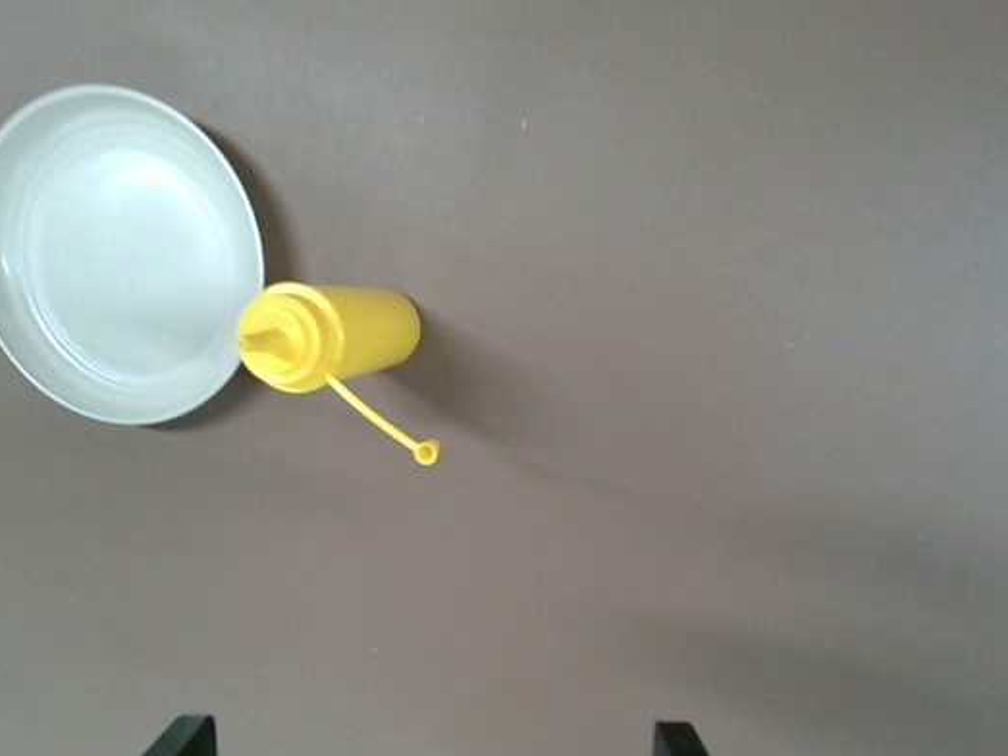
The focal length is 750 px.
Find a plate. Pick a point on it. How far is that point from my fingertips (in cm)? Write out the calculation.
Where the fingertips would meet: at (441, 737), depth ≈ 16.4 cm
Plate: at (114, 249), depth ≈ 46.8 cm
Ahead = object depth - fingertip depth = 46.8 - 16.4 = 30.4 cm
Right of the fingertips ≈ -22.7 cm
Down from the fingertips ≈ -19.6 cm
Straight-line distance = sqrt(ahead^2 + right^2 + down^2) = sqrt(30.4^2 + (-22.7)^2 + (-19.6)^2) = 42.7 cm
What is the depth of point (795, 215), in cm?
40.3
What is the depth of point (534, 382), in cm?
44.7
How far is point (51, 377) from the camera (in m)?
0.484
